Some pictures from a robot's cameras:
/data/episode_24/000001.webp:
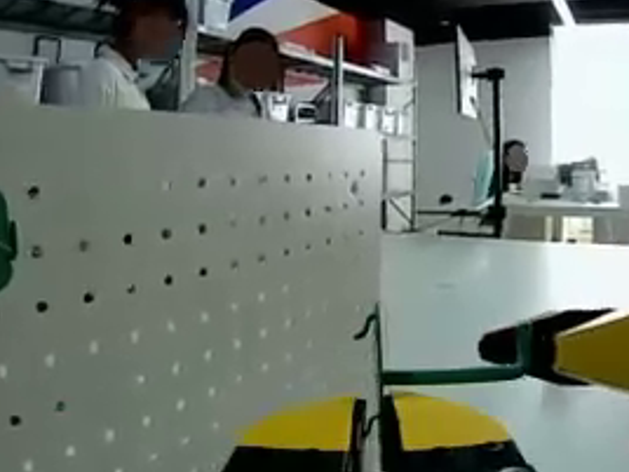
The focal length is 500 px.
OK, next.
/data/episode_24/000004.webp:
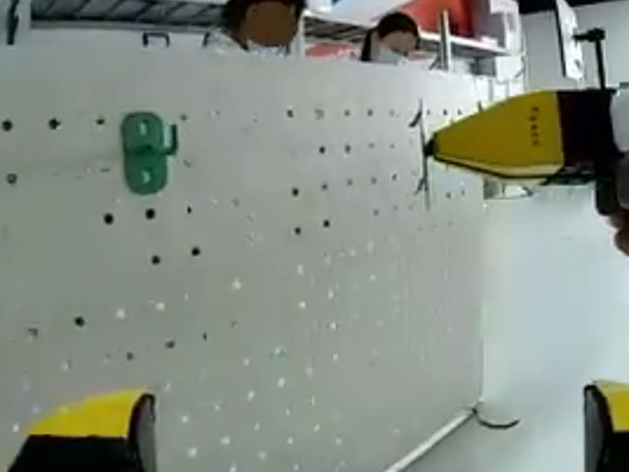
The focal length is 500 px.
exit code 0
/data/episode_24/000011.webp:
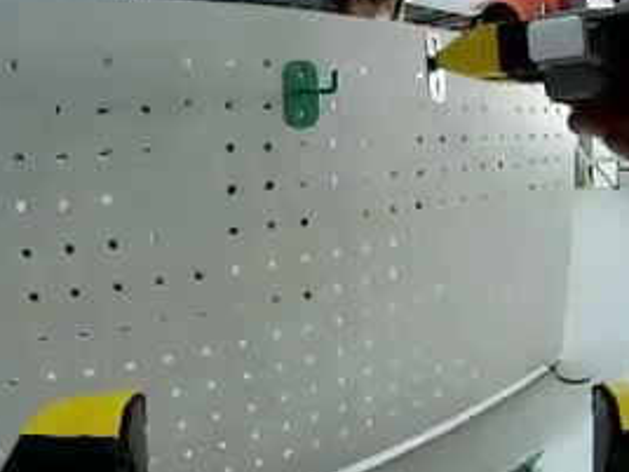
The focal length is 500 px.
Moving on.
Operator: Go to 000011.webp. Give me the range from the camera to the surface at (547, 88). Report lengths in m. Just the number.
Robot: 0.23
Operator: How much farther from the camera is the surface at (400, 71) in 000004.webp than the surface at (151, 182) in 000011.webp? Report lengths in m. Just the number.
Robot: 0.11
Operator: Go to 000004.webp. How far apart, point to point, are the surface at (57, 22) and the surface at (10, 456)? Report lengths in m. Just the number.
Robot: 2.68
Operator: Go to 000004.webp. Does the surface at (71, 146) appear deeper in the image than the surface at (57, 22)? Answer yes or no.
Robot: no
